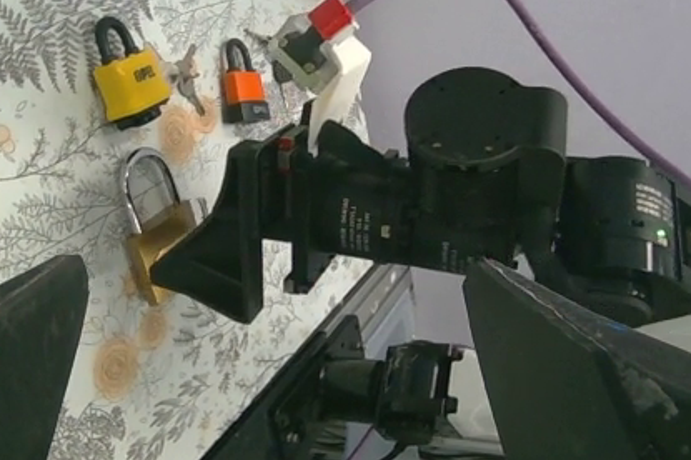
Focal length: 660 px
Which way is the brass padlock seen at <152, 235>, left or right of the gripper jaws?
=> left
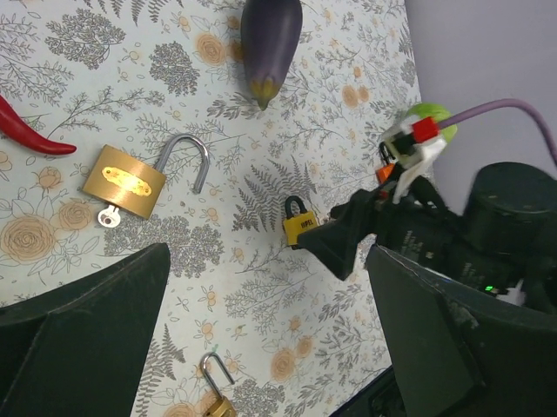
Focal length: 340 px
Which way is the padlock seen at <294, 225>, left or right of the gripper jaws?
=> right
